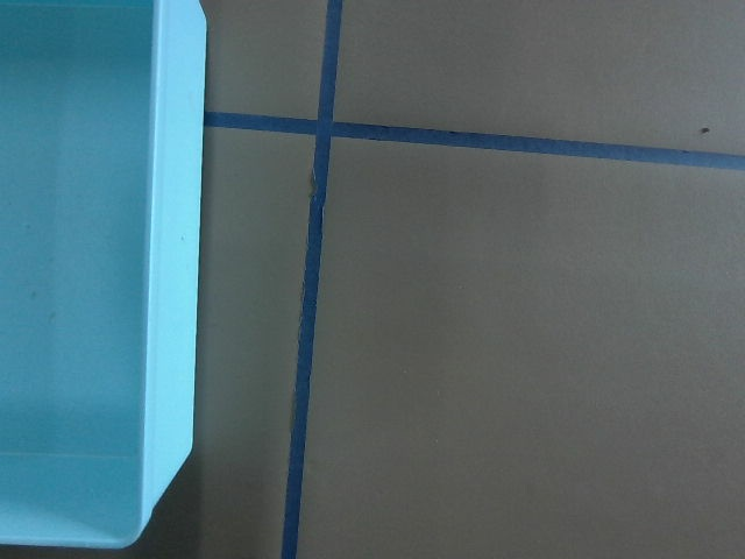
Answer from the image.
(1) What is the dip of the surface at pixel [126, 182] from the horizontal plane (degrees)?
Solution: 1
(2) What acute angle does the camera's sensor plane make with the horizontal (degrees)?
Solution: 1
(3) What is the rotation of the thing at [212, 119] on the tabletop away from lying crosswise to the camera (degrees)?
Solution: 4
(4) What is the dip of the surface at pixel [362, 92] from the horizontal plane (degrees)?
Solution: 0
